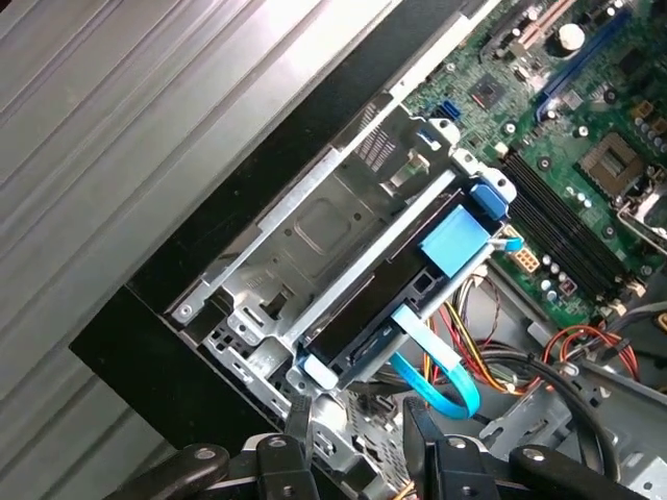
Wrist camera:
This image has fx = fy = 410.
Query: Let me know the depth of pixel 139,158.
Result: 33.4 cm
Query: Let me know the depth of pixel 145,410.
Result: 16.4 cm
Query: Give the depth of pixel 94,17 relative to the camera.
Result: 32.7 cm
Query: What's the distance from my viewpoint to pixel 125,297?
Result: 16.1 cm
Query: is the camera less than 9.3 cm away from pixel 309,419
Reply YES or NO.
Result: NO
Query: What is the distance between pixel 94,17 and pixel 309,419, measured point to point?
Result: 36.4 cm
